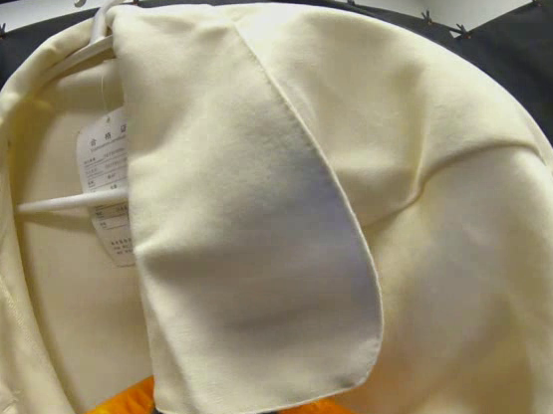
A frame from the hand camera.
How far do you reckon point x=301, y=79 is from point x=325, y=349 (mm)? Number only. 96
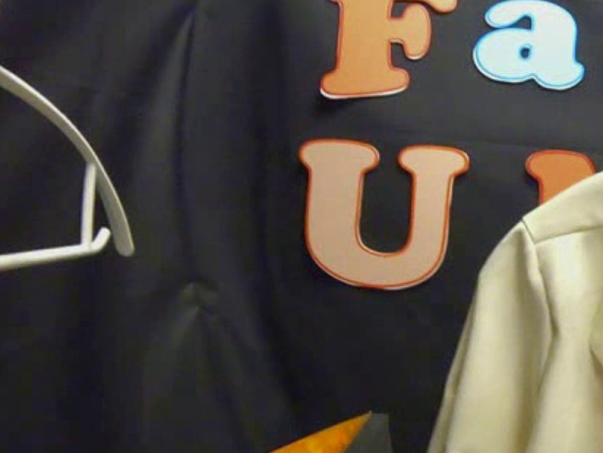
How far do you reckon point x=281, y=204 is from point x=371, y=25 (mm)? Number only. 448
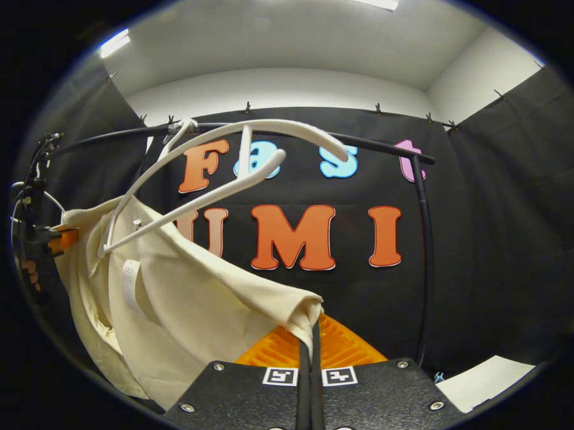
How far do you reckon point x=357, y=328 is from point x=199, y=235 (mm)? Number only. 926
